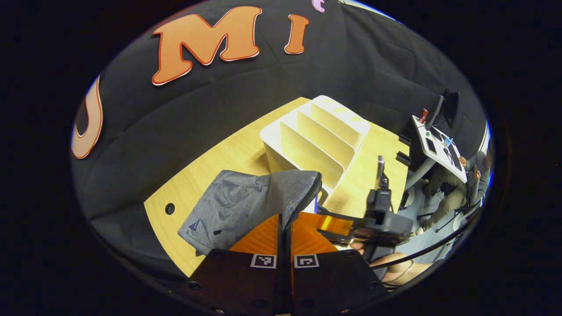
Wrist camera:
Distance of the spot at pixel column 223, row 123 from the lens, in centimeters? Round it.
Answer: Relative to the camera, the spot at pixel column 223, row 123 sits at a depth of 57 centimeters.
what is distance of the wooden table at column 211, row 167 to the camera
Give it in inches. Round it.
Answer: The depth of the wooden table at column 211, row 167 is 21 inches.
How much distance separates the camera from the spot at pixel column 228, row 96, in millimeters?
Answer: The range from the camera to the spot at pixel column 228, row 96 is 477 millimeters.
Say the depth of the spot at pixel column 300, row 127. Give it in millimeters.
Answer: The estimated depth of the spot at pixel column 300, row 127 from the camera is 481 millimeters.
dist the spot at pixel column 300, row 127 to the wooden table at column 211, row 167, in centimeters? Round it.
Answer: The Euclidean distance from the spot at pixel column 300, row 127 to the wooden table at column 211, row 167 measures 40 centimeters.
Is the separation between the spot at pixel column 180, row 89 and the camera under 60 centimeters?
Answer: yes
